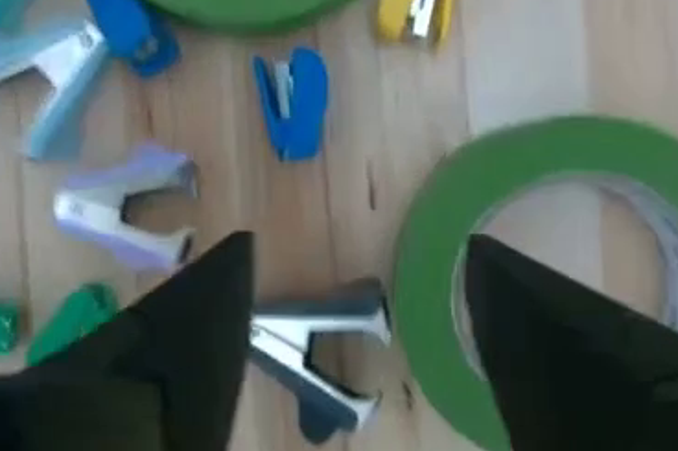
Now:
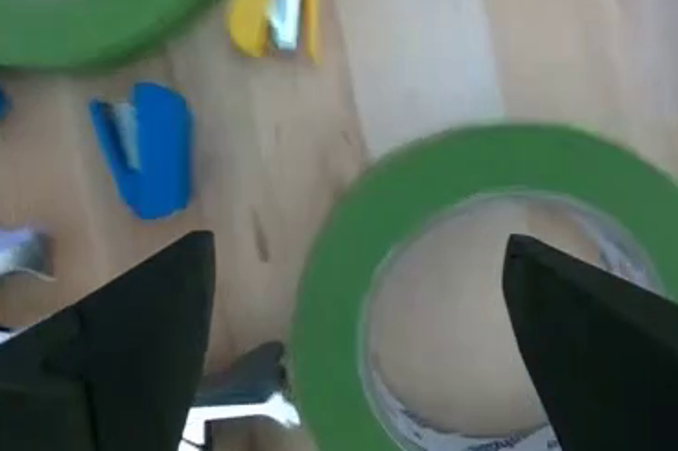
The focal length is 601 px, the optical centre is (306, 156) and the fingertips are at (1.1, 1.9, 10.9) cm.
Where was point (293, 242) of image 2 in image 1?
[398, 195]
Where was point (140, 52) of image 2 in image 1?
[299, 24]
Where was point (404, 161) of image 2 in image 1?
[500, 139]
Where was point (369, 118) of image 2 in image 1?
[475, 102]
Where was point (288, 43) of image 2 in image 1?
[421, 33]
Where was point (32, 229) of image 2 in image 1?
[186, 155]
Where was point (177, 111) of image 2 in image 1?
[326, 74]
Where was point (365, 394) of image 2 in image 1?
[454, 327]
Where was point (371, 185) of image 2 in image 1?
[470, 155]
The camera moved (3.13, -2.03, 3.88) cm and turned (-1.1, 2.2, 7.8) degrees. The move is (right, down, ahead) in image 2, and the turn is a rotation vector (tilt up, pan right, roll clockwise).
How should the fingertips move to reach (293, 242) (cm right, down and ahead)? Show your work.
Match in image 1: (398, 195)
Lens distortion: small
With the camera's turn undone = (398, 195) rotated by (1.1, -2.2, -7.8) degrees = (378, 172)
Parallax in x = 378 - 293 = 85 px
Pixels from centre = 378 - 306 = 72 px
Depth = (focal length * move right - pixels from centre * move ahead) / parallax = (601 * 3.13 - 72 * 3.88) / 85 = (1881.13 - 279.36) / 85 = 1601.77 / 85 = 18.8 cm
Right of the camera = (x - centre x) * depth / focal length = (293 - 306) * 18.8 / 601 = -0.4 cm
Down from the camera = (y - centre y) * depth / focal length = (242 - 156) * 18.8 / 601 = 2.7 cm
Offset = (right, down, depth) - fingertips = (-0.4, 2.7, 18.8) - (1.1, 1.9, 10.9) = (-1.5, 0.8, 7.9) cm
Between the fingers? no
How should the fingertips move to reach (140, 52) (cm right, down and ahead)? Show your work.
Match in image 1: (299, 24)
Lens distortion: small
With the camera's turn undone = (299, 24) rotated by (1.1, -2.2, -7.8) degrees = (257, 15)
Parallax in x = 257 - 140 = 117 px
Pixels from centre = 257 - 306 = -49 px
Depth = (focal length * move right - pixels from centre * move ahead) / parallax = (601 * 3.13 - (-49) * 3.88) / 117 = (1881.13 - (-190.12)) / 117 = 2071.25 / 117 = 17.7 cm
Right of the camera = (x - centre x) * depth / focal length = (140 - 306) * 17.7 / 601 = -4.9 cm
Down from the camera = (y - centre y) * depth / focal length = (52 - 156) * 17.7 / 601 = -3.1 cm
Offset = (right, down, depth) - fingertips = (-4.9, -3.1, 17.7) - (1.1, 1.9, 10.9) = (-6.0, -5.0, 6.8) cm
Between the fingers? no
